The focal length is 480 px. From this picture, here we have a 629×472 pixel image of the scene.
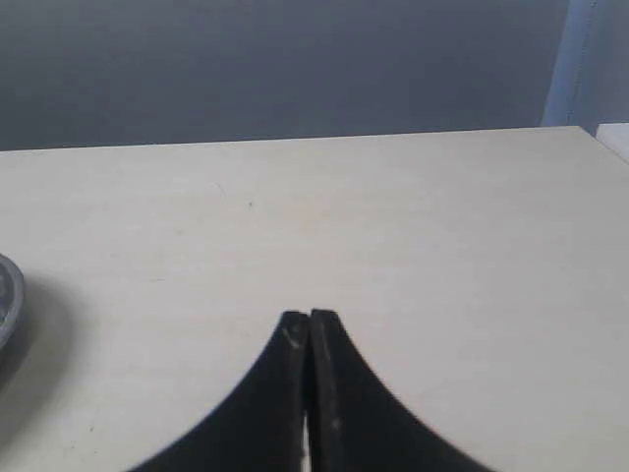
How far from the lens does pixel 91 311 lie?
372 millimetres

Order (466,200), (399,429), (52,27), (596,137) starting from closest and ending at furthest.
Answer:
(399,429) < (466,200) < (596,137) < (52,27)

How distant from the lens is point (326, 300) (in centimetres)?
37.3

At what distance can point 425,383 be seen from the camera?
0.305 m

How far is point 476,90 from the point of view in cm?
87.0

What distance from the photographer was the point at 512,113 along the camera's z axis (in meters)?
0.890

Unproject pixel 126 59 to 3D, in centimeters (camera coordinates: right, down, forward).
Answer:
(-31.3, -26.3, 81.9)

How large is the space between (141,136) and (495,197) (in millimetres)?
682

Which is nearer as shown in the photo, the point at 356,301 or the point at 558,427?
the point at 558,427

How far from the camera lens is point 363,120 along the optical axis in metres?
0.905

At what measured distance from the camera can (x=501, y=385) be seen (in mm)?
304

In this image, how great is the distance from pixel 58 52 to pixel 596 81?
88.2 centimetres

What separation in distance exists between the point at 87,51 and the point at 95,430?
0.700 meters

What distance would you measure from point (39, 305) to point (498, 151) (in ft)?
1.616

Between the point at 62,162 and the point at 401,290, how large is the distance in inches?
17.66

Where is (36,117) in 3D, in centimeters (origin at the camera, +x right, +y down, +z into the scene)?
(-50.6, -18.1, 89.6)

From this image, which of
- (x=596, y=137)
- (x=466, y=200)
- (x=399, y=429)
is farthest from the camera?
(x=596, y=137)

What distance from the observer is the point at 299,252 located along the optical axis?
0.425 m

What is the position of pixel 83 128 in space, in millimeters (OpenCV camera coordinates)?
(-429, -164, 911)

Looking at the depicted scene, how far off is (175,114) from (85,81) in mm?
156

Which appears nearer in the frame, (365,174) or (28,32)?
(365,174)

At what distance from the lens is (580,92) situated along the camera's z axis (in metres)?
0.837

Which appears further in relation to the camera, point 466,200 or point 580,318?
point 466,200
